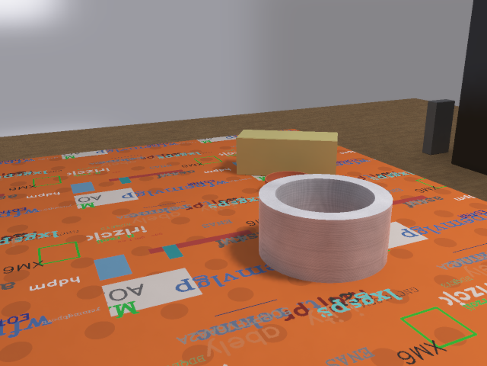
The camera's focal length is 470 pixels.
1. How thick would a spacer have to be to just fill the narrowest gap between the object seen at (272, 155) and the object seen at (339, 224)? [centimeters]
13
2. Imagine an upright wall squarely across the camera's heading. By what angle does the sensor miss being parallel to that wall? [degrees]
19
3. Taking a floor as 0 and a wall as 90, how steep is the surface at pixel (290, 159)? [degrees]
90
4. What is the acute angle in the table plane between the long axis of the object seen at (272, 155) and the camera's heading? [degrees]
79
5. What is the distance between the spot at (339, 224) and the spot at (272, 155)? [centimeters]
24
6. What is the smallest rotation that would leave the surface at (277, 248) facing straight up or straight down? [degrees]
90
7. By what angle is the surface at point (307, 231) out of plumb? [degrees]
0
